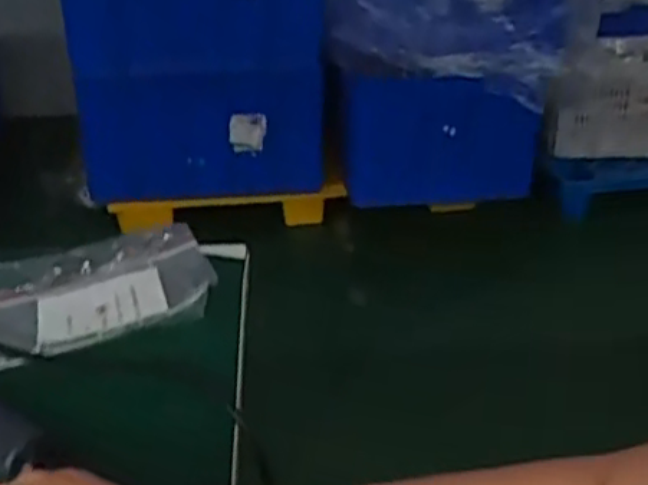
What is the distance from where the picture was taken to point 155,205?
2288mm

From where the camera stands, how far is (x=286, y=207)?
2269mm

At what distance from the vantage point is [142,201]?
2.326 metres

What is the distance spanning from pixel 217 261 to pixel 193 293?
0.107 meters

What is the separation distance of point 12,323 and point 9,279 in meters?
0.086

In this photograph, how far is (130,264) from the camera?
2.340 feet

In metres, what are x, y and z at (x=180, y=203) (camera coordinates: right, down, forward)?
(-0.406, -0.111, 2.337)

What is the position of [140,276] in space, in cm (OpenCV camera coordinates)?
(-15.1, 2.8, 67.7)

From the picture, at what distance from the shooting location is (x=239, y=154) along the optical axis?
2294mm

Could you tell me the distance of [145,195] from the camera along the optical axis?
2.361 metres

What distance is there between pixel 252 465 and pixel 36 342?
196 millimetres

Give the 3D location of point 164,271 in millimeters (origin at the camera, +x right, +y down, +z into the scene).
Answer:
(-131, 24, 678)

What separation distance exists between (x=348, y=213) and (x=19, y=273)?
149.2cm

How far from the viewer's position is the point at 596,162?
2472 millimetres

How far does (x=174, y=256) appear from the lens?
0.694 meters

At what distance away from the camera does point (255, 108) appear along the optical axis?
2.187 m

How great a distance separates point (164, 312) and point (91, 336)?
57 mm
